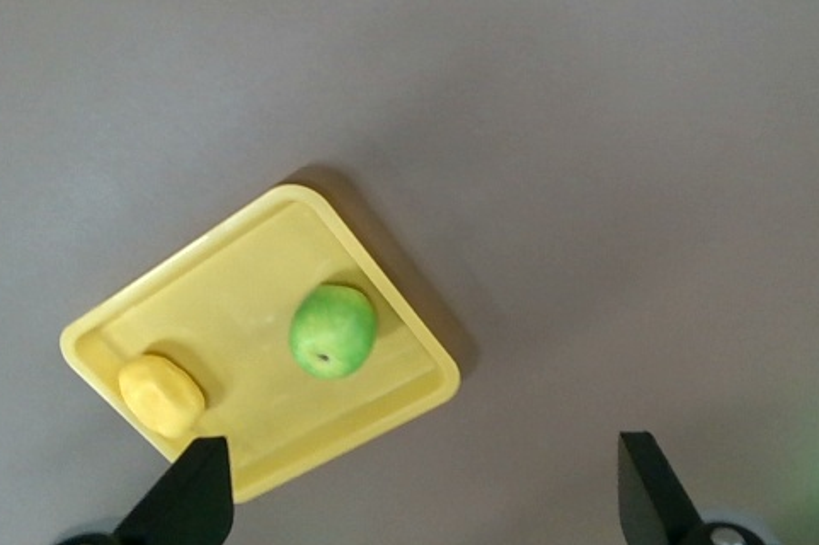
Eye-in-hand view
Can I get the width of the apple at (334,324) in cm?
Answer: approximately 7.5 centimetres
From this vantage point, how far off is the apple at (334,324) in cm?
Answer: approximately 57.9 centimetres
